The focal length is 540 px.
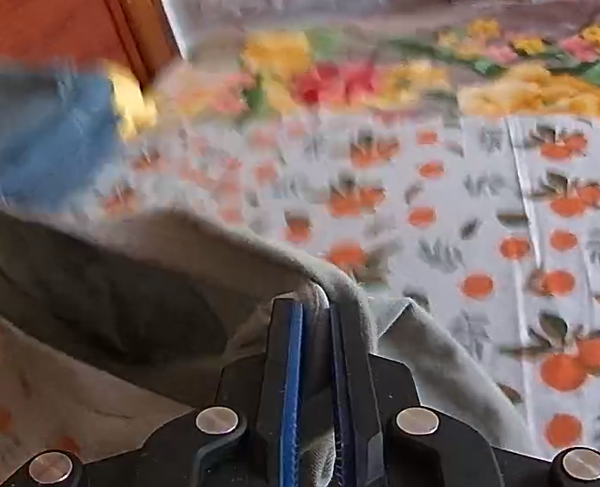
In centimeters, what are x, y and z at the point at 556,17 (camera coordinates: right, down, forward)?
(64.2, -55.0, 113.9)

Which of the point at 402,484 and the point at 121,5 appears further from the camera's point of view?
the point at 121,5

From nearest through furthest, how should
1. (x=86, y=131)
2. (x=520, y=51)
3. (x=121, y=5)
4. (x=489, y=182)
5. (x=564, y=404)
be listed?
(x=564, y=404) → (x=489, y=182) → (x=86, y=131) → (x=520, y=51) → (x=121, y=5)

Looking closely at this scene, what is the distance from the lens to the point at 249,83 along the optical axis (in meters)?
1.222

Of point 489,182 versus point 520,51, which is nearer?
point 489,182

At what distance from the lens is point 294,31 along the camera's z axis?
1.392 m

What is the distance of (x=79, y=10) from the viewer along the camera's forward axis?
1.167 m

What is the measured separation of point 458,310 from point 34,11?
114.8 cm

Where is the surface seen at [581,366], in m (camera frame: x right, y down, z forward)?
(0.157, 0.074, 0.268)

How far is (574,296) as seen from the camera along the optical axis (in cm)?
30.3

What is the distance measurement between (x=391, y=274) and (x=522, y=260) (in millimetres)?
90

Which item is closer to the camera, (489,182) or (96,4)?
(489,182)

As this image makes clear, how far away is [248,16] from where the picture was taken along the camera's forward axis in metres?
2.194

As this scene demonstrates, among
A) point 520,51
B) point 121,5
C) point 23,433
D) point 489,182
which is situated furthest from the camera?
point 121,5

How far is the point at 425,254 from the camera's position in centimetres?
36.7

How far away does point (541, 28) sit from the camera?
1122 mm

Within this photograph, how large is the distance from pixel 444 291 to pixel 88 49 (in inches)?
46.97

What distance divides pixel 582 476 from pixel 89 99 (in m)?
0.555

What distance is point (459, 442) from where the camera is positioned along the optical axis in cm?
7.6

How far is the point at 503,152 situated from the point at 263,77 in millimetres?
908

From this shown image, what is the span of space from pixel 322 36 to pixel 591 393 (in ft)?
4.177

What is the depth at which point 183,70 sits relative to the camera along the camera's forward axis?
1.349 meters

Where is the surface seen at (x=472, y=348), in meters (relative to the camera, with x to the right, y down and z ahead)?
(0.100, 0.063, 0.299)
